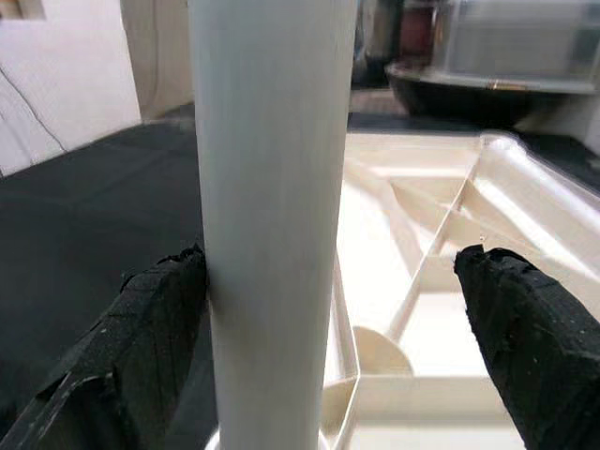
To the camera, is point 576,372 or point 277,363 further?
point 277,363

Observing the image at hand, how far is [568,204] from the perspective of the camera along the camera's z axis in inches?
13.36

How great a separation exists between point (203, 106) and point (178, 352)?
0.05 m

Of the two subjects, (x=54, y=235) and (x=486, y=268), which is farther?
(x=54, y=235)

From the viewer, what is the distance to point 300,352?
0.321ft

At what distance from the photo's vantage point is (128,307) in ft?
0.23

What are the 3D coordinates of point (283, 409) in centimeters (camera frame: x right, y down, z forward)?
(-0.5, 5.1, 10.3)

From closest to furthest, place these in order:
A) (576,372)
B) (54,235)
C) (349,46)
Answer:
(576,372)
(349,46)
(54,235)

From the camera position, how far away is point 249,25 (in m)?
0.07

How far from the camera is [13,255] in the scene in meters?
0.33

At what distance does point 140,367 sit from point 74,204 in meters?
0.42

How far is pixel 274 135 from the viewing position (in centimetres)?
7.7

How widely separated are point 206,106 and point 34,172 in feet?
1.70

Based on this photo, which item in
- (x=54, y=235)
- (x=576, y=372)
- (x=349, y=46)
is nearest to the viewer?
(x=576, y=372)

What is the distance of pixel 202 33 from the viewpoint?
0.07 metres

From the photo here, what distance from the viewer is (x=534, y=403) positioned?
0.07m

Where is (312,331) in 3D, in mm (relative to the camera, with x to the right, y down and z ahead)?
(3, 28, 99)

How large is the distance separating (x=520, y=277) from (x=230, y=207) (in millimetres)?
63

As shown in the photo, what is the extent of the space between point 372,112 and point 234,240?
734 millimetres

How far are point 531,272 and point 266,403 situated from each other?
0.07m

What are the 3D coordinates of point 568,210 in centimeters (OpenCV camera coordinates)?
(23.9, -1.1, 33.8)

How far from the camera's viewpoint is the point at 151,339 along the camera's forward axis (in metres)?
0.07

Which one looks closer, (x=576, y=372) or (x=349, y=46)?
(x=576, y=372)
